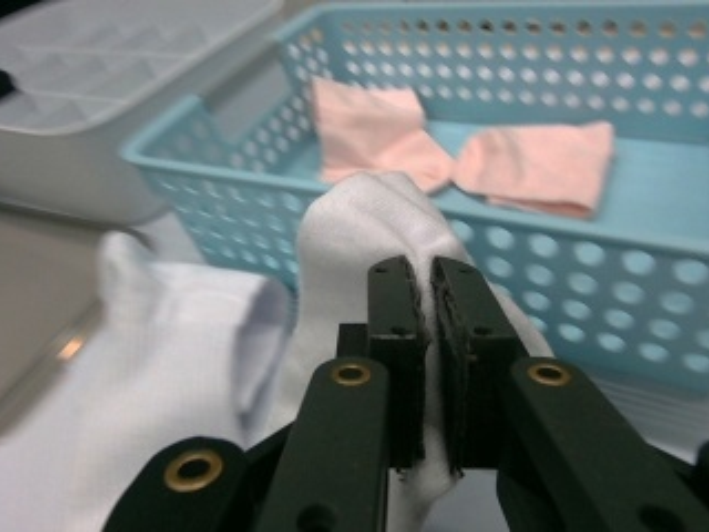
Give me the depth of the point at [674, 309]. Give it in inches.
6.2 inches
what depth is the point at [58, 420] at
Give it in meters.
0.236 meters
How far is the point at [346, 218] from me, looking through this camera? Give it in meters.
0.120 meters
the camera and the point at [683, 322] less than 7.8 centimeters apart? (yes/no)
No
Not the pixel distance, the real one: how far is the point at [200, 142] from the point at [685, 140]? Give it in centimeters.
29.9 centimeters
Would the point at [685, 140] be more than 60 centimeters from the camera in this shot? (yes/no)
No
